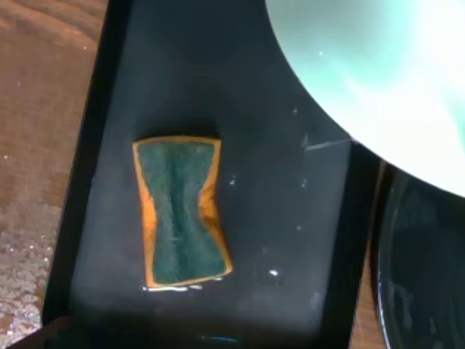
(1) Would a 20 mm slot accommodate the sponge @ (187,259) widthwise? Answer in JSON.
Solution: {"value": false}
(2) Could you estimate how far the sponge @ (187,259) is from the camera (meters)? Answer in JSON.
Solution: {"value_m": 0.300}
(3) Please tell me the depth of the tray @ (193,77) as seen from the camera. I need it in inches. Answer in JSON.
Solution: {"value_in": 12.9}
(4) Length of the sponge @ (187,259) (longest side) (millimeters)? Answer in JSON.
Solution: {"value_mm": 92}
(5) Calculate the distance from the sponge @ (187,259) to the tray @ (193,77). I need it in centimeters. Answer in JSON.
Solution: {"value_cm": 12.3}
